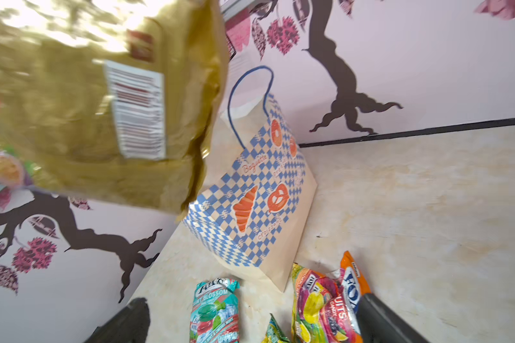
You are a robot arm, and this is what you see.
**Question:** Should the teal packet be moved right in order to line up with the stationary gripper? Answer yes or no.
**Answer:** Yes.

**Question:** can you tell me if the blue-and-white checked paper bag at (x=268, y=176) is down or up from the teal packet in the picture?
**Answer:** up

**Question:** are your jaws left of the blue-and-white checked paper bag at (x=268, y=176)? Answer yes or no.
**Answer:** Yes.

